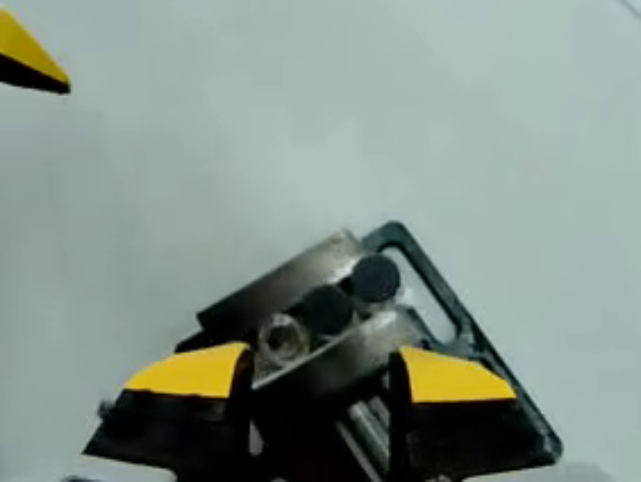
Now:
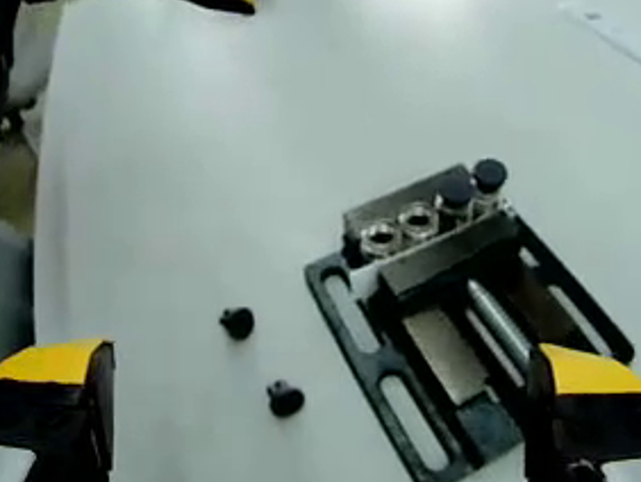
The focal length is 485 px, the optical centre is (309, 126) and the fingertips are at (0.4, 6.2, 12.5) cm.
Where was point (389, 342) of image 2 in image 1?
[277, 452]
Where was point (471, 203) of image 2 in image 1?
[359, 311]
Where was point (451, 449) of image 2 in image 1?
out of view
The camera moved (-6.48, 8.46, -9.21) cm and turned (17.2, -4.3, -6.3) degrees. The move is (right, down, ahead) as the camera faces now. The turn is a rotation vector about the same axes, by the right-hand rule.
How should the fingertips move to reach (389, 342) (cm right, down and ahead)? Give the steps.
Match in image 1: (277, 452)
Lens distortion: too large to triangulate
Estimated depth ≈ 23.6 cm
Right of the camera ≈ 4.2 cm
Down from the camera ≈ 11.4 cm
Offset = (right, down, depth) - fingertips = (4.2, 11.4, 23.6) - (0.4, 6.2, 12.5) = (3.8, 5.2, 11.1) cm
Would closing now pinch that exact spot? no
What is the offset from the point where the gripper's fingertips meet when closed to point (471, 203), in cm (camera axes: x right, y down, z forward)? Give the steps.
Match in image 1: (359, 311)
Lens distortion: small
With the camera's turn undone = (359, 311) rotated by (-17.2, 4.3, 6.3) degrees = (375, 517)
Disparity in y = 517 - 203 = 314 px
Pixels from centre = 517 - 126 = 391 px
Depth = (focal length × move down - pixels from centre × move ahead) / disparity = (485 × 8.46 - 391 × (-9.21)) / 314 = (4103.1 - (-3601.11)) / 314 = 7704.21 / 314 = 24.5 cm
Right of the camera ≈ 8.6 cm
Down from the camera ≈ 4.1 cm
Offset = (right, down, depth) - fingertips = (8.6, 4.1, 24.5) - (0.4, 6.2, 12.5) = (8.2, -2.1, 12.0) cm
Would closing now pinch that exact spot? no
